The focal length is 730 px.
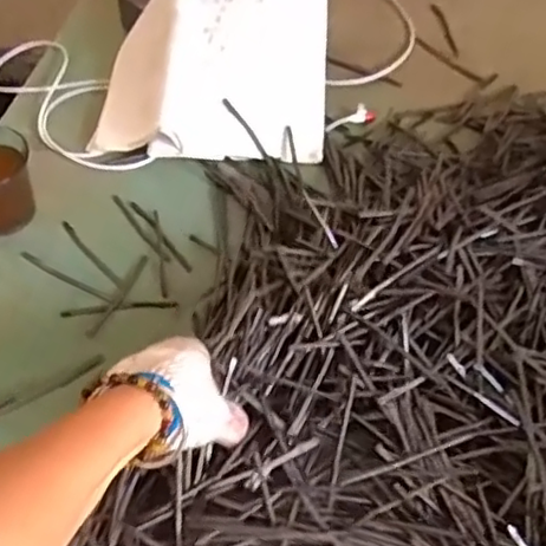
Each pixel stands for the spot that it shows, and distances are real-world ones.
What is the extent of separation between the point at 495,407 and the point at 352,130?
0.34 meters

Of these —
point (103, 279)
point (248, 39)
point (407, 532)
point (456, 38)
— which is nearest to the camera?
point (407, 532)

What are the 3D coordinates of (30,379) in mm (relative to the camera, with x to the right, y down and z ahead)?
(-189, 83, 553)

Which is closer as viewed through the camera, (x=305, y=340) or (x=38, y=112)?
(x=305, y=340)

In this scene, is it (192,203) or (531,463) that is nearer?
(531,463)

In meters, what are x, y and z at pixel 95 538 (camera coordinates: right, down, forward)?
(-0.116, 0.173, 0.454)

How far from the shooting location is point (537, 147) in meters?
0.69

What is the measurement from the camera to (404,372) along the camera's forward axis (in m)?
0.53

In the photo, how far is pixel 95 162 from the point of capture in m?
0.72

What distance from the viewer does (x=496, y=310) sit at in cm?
55.7

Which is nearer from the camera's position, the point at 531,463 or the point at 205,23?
the point at 531,463

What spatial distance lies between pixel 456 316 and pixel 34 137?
45.1 centimetres

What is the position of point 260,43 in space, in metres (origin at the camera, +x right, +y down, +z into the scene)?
(-0.014, -0.226, 0.769)

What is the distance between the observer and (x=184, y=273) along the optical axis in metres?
0.63

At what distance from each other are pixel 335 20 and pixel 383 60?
72 mm

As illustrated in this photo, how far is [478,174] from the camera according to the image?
0.68 m

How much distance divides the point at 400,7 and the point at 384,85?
13.6cm

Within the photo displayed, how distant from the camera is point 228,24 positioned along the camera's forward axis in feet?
2.53

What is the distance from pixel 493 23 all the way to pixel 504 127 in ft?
0.69

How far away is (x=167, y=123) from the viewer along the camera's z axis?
0.70 meters

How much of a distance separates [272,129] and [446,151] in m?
0.16

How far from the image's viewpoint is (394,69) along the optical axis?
814mm

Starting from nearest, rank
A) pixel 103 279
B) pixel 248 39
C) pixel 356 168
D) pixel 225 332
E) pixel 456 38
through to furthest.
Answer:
pixel 225 332
pixel 103 279
pixel 356 168
pixel 248 39
pixel 456 38
